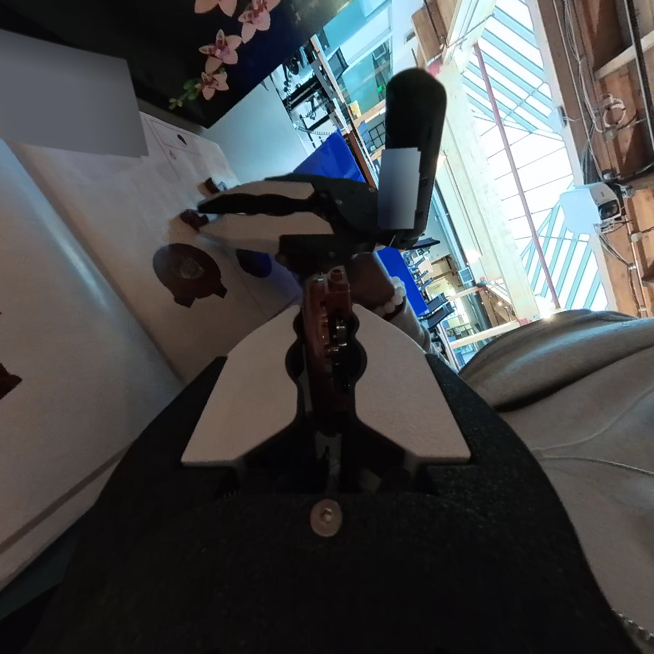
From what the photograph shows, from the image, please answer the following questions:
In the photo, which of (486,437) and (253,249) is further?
(253,249)

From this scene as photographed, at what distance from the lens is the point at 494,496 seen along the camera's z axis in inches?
2.20

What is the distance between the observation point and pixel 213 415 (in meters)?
0.074

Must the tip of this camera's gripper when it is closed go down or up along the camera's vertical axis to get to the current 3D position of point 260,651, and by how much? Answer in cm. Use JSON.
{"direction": "down", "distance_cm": 5.2}

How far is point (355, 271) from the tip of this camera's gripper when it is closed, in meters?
0.116

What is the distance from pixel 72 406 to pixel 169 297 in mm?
72

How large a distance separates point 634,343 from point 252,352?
0.326m

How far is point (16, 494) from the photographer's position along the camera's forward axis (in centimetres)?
7.7

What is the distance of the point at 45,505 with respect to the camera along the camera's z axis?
0.081 m

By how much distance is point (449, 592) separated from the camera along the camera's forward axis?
0.135 feet

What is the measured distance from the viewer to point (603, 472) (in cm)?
18.2

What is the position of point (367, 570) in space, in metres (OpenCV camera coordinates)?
(0.006, 0.038, 0.043)

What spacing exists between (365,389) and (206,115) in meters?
0.289

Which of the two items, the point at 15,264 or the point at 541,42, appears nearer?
the point at 15,264

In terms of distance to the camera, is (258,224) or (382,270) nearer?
(258,224)

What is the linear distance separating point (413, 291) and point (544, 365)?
0.275 m

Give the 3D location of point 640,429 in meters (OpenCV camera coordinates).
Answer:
(0.217, 0.071, 0.190)

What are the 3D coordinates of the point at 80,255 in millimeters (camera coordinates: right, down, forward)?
(-106, -31, 118)

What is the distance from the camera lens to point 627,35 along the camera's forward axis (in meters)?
2.613

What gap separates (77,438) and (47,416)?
1.2 centimetres

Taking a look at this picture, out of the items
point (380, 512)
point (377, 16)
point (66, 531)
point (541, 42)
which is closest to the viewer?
point (380, 512)

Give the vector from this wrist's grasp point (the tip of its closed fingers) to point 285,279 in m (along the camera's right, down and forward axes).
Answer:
(-0.044, -0.042, 0.147)

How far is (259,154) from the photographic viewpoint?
0.374 metres

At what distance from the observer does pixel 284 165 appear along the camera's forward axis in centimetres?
45.9

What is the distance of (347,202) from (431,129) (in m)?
0.073

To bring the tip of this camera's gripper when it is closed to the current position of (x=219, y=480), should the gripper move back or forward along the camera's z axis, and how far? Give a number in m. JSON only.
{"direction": "back", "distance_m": 0.085}

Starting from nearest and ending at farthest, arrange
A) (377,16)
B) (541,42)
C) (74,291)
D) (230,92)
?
1. (74,291)
2. (230,92)
3. (541,42)
4. (377,16)
